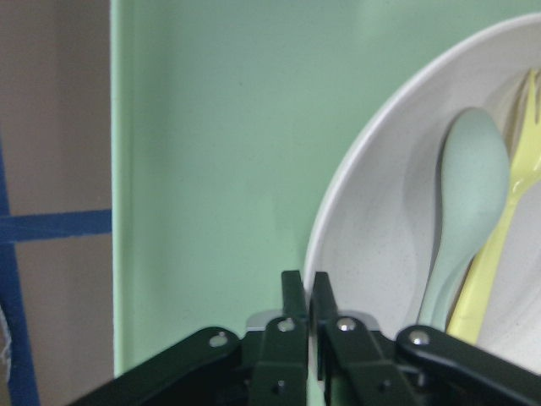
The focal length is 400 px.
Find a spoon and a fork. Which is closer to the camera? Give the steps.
Spoon: at (476, 161), depth ≈ 15.6 cm
Fork: at (470, 309), depth ≈ 19.1 cm
Comparison: 15.6 < 19.1
Closer: spoon
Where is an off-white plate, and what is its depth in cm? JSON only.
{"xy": [374, 237], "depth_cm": 16.6}
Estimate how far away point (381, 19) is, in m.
0.171
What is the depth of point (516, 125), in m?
0.166
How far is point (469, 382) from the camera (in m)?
0.090
